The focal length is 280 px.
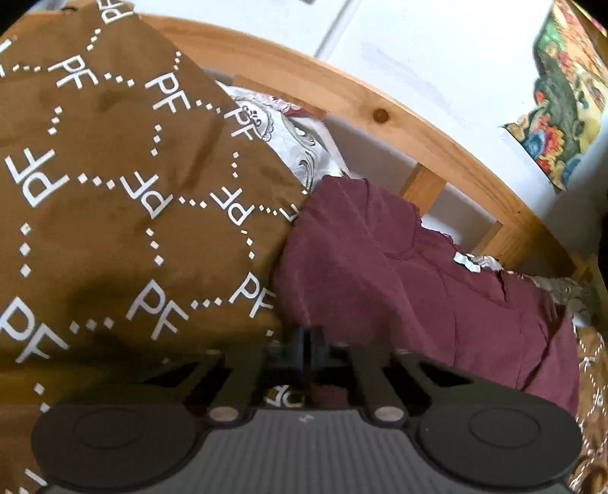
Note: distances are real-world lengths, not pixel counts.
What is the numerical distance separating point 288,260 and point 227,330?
0.06 m

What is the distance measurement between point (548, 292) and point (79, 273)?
570 mm

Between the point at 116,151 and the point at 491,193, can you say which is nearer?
the point at 116,151

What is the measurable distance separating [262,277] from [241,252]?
0.02m

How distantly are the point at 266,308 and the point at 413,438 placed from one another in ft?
0.50

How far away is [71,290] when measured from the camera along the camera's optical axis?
0.300 ft

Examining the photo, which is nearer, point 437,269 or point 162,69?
point 162,69

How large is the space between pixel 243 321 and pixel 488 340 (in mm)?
247

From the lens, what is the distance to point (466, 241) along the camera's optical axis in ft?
1.42

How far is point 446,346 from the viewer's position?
0.723ft

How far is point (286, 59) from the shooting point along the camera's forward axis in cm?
26.3

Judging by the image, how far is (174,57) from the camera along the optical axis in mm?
152

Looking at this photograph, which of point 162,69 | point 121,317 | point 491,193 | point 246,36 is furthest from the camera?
point 491,193

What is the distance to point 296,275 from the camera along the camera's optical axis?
0.621ft

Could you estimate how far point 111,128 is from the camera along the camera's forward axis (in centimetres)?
11.9

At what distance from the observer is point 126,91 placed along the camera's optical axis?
124 mm

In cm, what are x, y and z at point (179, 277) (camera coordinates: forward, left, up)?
(14.9, 7.3, -0.7)

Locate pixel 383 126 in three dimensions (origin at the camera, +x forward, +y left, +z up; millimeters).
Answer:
(310, -93, 169)

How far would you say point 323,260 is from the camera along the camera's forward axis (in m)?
0.20

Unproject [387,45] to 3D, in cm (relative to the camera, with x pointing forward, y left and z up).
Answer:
(29.4, -11.0, 30.5)

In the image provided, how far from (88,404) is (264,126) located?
0.861ft

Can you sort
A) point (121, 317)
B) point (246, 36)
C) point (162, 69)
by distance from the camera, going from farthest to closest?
point (246, 36) > point (162, 69) > point (121, 317)

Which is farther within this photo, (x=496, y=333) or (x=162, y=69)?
(x=496, y=333)
